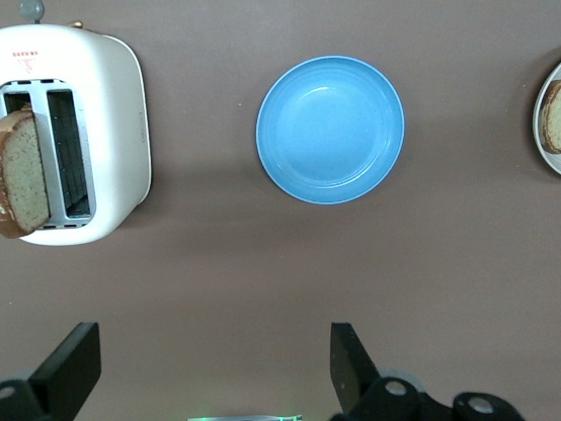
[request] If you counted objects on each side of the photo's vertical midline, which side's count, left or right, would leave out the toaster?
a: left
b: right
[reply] b
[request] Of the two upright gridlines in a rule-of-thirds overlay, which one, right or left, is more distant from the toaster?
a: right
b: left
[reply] a
